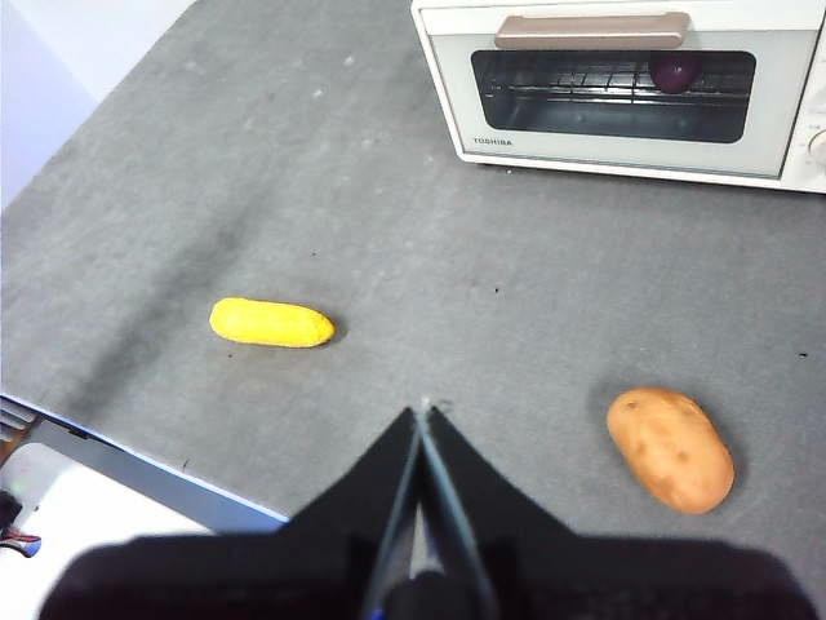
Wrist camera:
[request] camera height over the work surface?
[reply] 45.1 cm
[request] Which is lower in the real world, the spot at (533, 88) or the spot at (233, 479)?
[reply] the spot at (233, 479)
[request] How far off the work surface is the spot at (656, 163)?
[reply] 4.1 cm
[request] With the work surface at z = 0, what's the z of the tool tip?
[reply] 32.9 cm
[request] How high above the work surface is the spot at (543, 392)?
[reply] 0.0 cm
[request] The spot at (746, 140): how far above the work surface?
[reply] 7.2 cm
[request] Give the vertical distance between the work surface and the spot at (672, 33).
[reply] 18.7 cm
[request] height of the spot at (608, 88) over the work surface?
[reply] 11.5 cm
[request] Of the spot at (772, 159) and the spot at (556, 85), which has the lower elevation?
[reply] the spot at (772, 159)
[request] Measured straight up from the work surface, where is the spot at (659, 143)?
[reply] 6.2 cm
